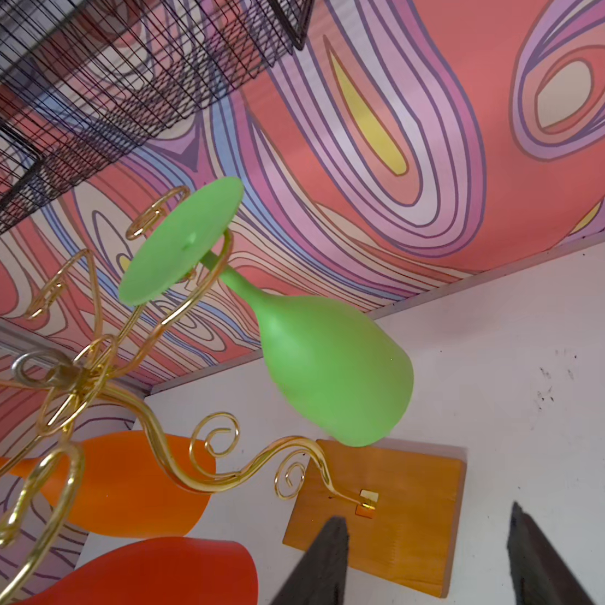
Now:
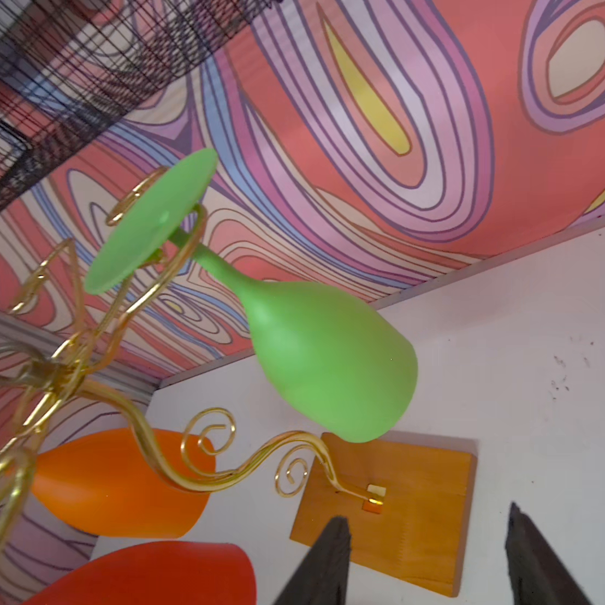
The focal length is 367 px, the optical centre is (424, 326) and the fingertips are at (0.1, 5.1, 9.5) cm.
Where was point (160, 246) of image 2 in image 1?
[194, 266]
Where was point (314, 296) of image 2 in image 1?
[322, 310]
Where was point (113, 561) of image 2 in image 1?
[124, 554]
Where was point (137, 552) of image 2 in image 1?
[146, 546]
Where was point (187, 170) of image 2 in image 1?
[213, 195]
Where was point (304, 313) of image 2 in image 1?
[312, 325]
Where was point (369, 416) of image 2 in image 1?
[369, 422]
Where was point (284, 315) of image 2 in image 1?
[294, 327]
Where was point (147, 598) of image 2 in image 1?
[158, 589]
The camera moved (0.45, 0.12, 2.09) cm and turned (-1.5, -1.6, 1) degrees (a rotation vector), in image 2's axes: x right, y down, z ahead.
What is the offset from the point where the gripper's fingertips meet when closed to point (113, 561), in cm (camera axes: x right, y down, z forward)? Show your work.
Same point in image 1: (124, 554)
Lens distortion: small
Corrected for the turn = (124, 554) rotated by (1.5, 1.6, -1) degrees = (149, 541)
Disparity in x = 149 − 113 = 36 px
Pixels from centre = 149 − 424 = -275 px
Depth = (focal length × move right − pixels from centre × move ahead) ÷ disparity = (367 × 0.45 − (-275) × 2.09) ÷ 36 = (165.15 − (-574.75)) ÷ 36 = 739.9 ÷ 36 = 20.6 cm
Right of the camera ≈ -17.5 cm
Down from the camera ≈ 12.3 cm
From the fingertips = (right, down, depth) − fingertips = (-17.5, 12.3, 20.6) − (0.1, 5.1, 9.5) = (-17.6, 7.2, 11.1) cm
Between the fingers? no
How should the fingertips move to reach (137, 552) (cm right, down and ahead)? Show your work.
Same point in image 1: (146, 546)
Lens distortion: small
Corrected for the turn = (146, 546) rotated by (1.5, 1.6, -1) degrees = (169, 533)
Disparity in x = 169 − 137 = 32 px
Pixels from centre = 169 − 424 = -255 px
Depth = (focal length × move right − pixels from centre × move ahead) ÷ disparity = (367 × 0.45 − (-255) × 2.09) ÷ 32 = (165.15 − (-532.95)) ÷ 32 = 698.1 ÷ 32 = 21.8 cm
Right of the camera ≈ -17.1 cm
Down from the camera ≈ 12.6 cm
From the fingertips = (right, down, depth) − fingertips = (-17.1, 12.6, 21.8) − (0.1, 5.1, 9.5) = (-17.2, 7.5, 12.3) cm
Between the fingers? no
